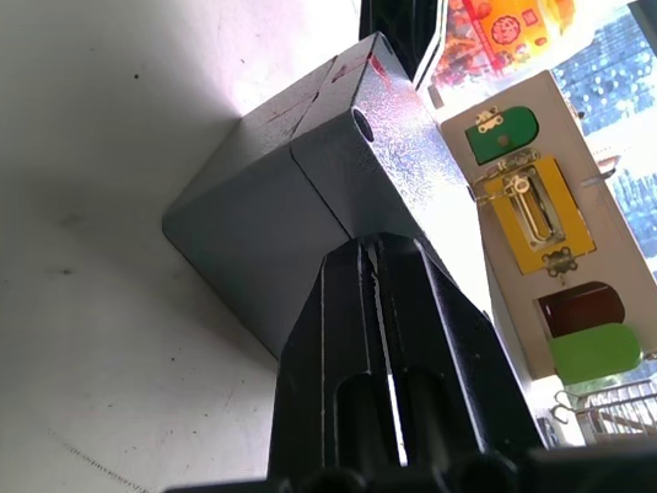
> Which has the larger depth value, the surface at 186,437 or the surface at 483,322?
The surface at 186,437
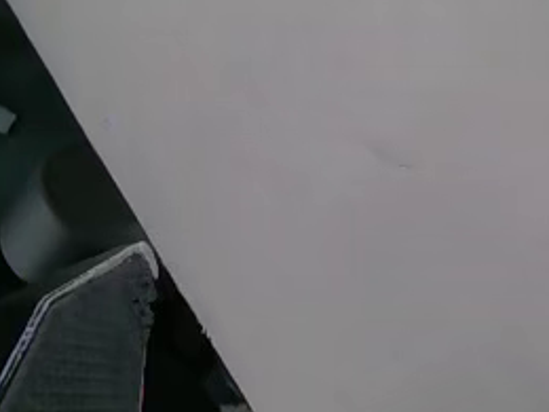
> Which has the larger depth value, the surface at 374,296 or the surface at 117,336?
The surface at 374,296
